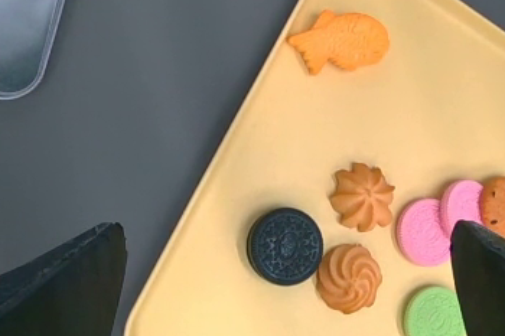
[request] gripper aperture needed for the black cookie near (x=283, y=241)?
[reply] 4.5 centimetres.
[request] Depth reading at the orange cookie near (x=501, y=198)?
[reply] 37.3 centimetres.
